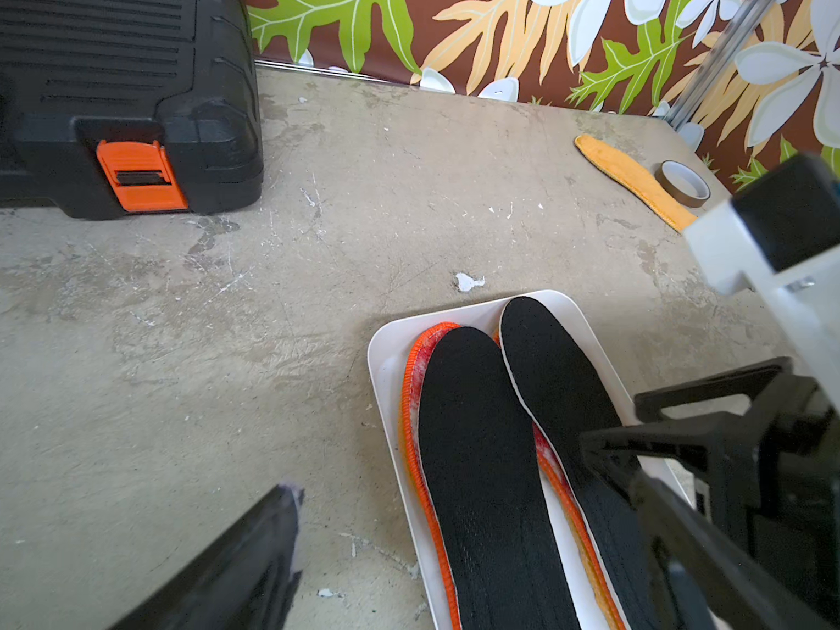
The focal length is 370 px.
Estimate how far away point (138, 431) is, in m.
0.219
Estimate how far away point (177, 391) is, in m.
0.237
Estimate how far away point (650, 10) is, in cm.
58.6
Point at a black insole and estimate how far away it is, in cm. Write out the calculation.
Pixel: (476, 429)
Opposite edges: (432, 499), (538, 474)
Size in the image = sqrt((538 - 432)^2 + (499 - 474)^2) = 109 px
Physical size ≈ 6.9 cm
Depth = focal length * physical size / size in the image = 370 * 6.9 / 109 = 23.4 cm
